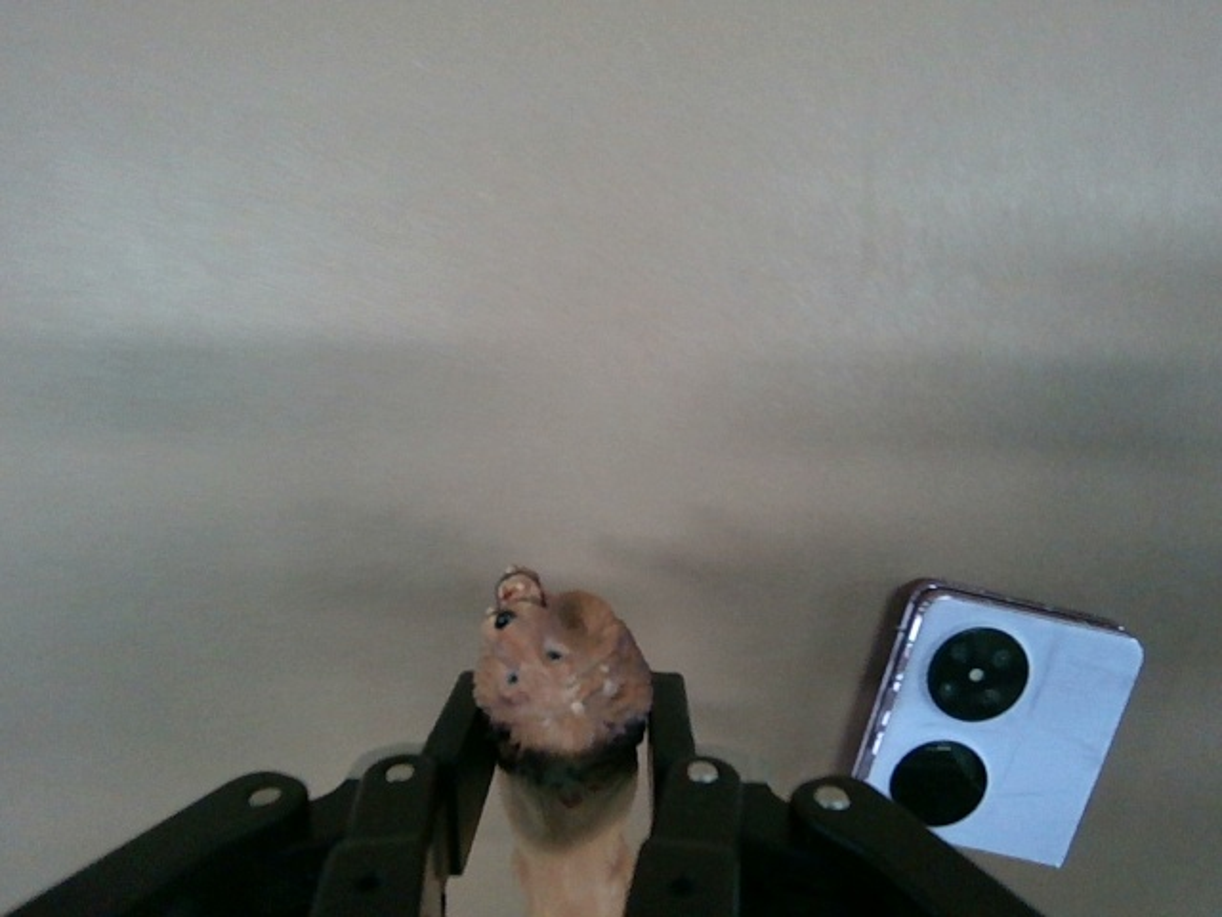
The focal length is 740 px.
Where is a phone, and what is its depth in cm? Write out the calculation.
Pixel: (1003, 692)
Opposite edges: (880, 691), (1106, 752)
Size in pixels = √((1106 - 880)² + (752 - 691)²) = 234 px
Real size ≈ 7.5 cm
Distance = focal length · real size / size in pixels = 740 · 7.5 / 234 = 23.7 cm
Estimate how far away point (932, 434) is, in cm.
23.3
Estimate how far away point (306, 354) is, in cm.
23.1
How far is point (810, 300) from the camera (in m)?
0.225
